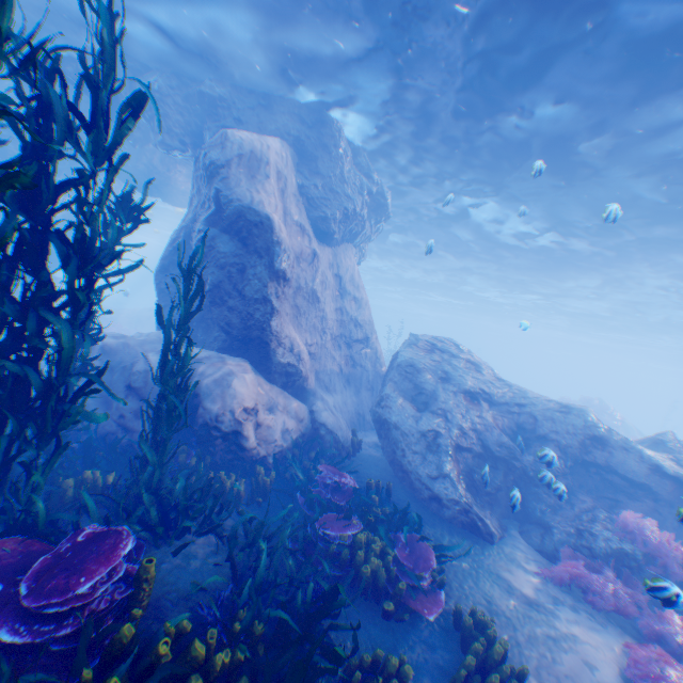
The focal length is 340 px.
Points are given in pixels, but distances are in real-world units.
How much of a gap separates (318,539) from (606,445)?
359 inches

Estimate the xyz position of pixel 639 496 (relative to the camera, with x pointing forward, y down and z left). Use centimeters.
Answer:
(938, 426, -819)

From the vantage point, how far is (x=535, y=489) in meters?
9.34

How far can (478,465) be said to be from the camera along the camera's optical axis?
9562 mm

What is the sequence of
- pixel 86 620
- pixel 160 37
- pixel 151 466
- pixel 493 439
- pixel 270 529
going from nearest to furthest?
pixel 86 620
pixel 151 466
pixel 270 529
pixel 493 439
pixel 160 37

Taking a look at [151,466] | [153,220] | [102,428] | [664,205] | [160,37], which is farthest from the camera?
[153,220]

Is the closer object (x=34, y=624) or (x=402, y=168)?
(x=34, y=624)

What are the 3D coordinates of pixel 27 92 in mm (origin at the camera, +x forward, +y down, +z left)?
(14406, -10512, 13258)

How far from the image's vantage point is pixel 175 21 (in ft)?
34.4

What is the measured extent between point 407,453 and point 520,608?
388 cm

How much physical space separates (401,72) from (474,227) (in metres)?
11.9

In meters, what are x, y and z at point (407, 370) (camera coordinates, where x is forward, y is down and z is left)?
(11.71, 1.01, -2.25)

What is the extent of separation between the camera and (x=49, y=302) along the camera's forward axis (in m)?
4.00

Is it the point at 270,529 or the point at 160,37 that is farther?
the point at 160,37

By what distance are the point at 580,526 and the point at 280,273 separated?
9616 mm

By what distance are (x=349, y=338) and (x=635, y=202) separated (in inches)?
503

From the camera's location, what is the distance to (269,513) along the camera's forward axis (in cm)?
745

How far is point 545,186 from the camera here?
560 inches

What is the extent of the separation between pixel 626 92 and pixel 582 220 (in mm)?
8275

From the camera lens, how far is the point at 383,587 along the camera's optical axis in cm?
557

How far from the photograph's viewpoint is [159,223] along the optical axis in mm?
44562

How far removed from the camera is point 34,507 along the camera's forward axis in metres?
4.18

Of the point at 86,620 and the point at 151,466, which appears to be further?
the point at 151,466
